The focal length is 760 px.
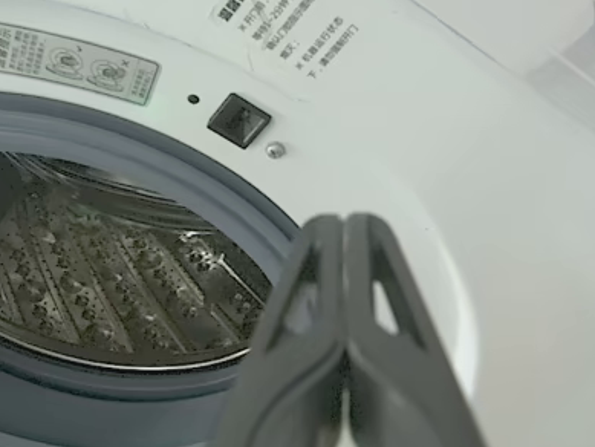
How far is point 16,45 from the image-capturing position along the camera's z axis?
32.8 centimetres

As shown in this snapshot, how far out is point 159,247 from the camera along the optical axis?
2.715 ft

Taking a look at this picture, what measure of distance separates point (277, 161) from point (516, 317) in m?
0.15

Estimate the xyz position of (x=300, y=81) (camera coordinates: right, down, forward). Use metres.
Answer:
(0.001, -0.058, 0.306)

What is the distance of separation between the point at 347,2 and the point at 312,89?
0.135ft

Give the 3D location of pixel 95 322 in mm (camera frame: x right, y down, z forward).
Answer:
(-206, 100, 787)

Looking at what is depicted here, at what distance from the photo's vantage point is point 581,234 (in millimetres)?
353

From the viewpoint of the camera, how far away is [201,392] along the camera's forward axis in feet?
2.03

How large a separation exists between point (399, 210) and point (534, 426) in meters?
0.20

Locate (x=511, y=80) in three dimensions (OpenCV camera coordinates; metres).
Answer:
(0.086, -0.058, 0.300)

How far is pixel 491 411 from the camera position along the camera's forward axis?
0.46 metres

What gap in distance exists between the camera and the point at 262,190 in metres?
0.38

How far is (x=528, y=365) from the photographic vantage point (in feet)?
1.39

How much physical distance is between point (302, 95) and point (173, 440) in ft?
1.16

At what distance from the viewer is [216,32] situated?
29.2 cm

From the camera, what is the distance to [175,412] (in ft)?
1.97
